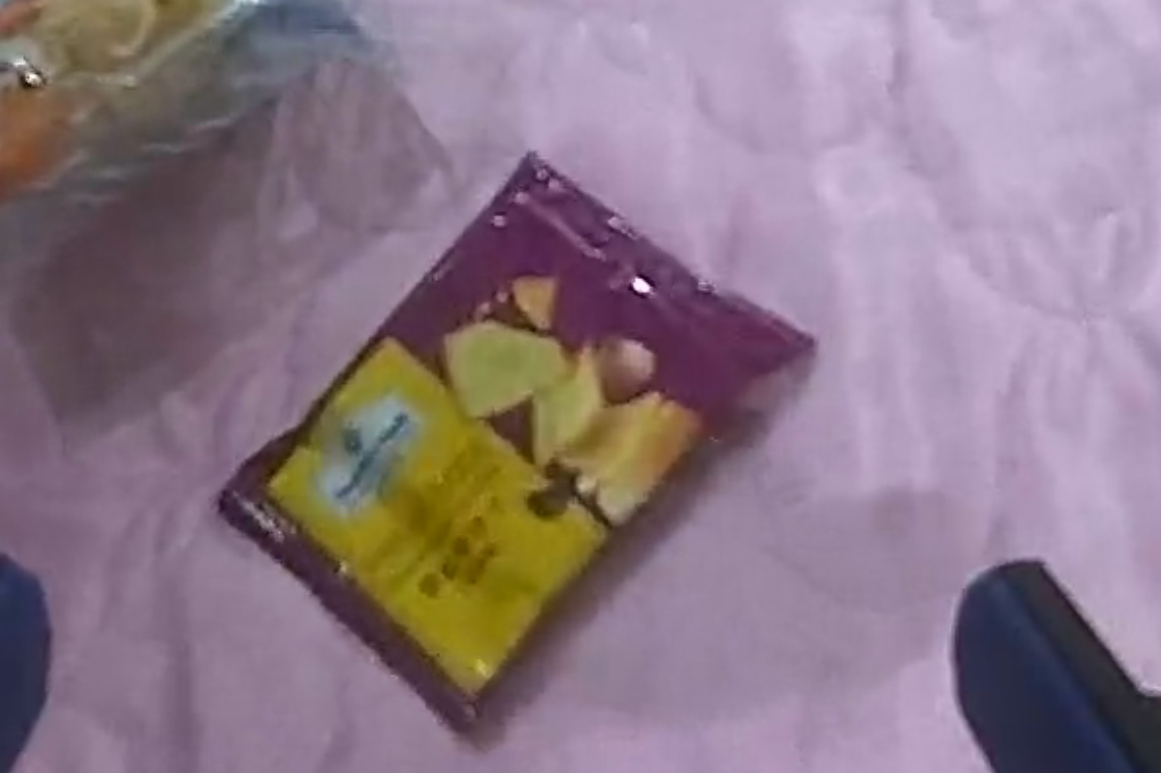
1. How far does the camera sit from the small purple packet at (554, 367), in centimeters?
Approx. 17.6cm.
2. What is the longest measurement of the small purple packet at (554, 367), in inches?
Approx. 2.9in.
